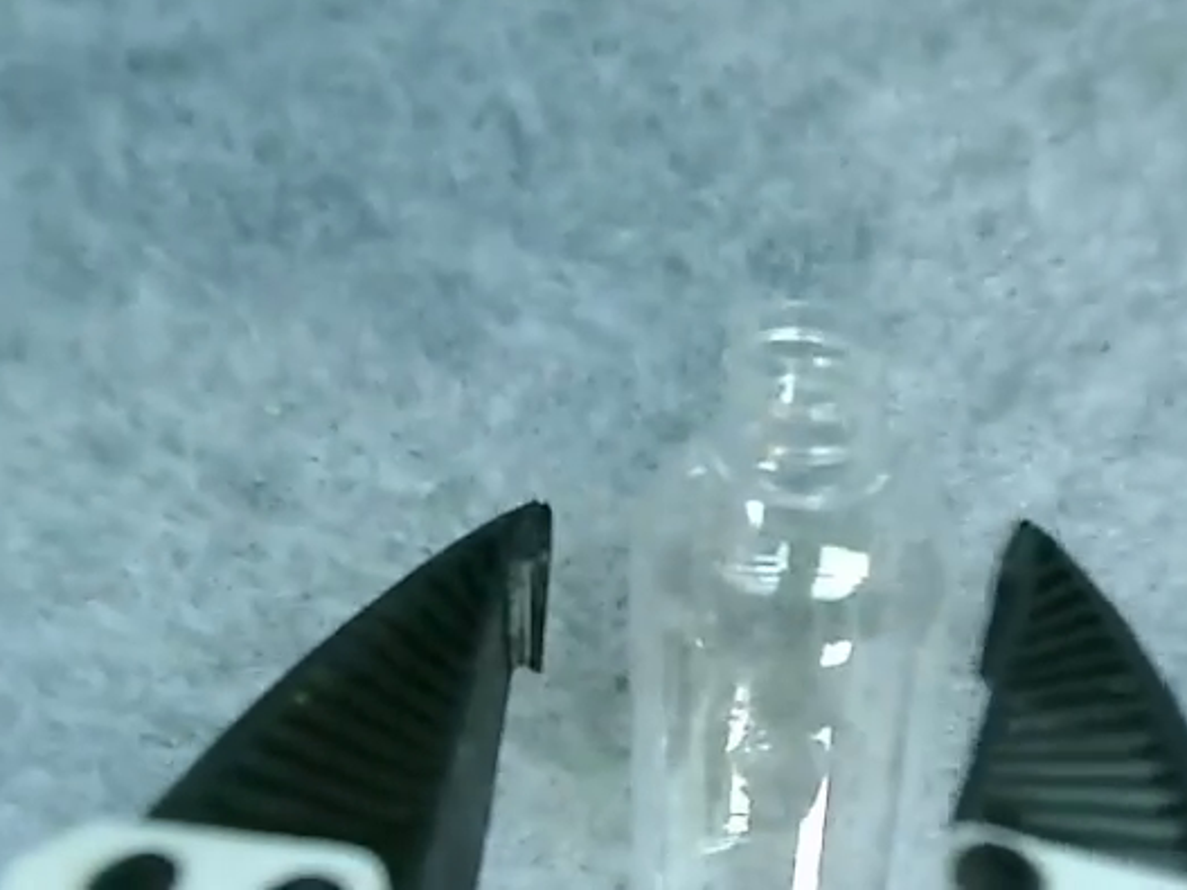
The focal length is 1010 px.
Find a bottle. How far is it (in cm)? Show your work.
Pixel: (787, 584)
Edge pixels: (631, 594), (938, 594)
Span in pixels = 938 - 631 = 307 px
True span ≈ 4.5 cm
Distance = focal length · true span / span in pixels = 1010 · 4.5 / 307 = 14.8 cm
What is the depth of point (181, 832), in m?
0.075
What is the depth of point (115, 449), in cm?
14.8
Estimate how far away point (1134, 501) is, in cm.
14.4
